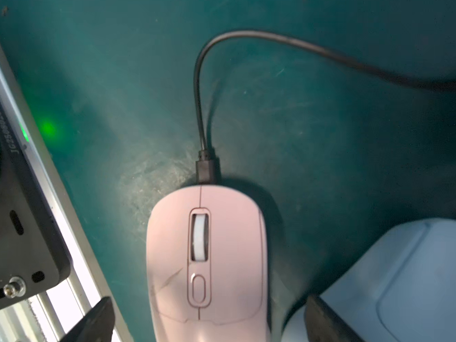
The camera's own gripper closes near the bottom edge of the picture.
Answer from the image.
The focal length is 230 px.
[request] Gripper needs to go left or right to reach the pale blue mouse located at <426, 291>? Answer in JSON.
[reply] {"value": "right"}
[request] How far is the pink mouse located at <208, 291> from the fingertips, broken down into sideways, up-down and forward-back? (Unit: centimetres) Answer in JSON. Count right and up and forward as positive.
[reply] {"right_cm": 0.1, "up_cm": 0.7, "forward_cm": 0.6}
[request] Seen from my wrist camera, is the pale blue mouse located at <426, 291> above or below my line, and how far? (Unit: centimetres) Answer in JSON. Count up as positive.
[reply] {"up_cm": 1.4}
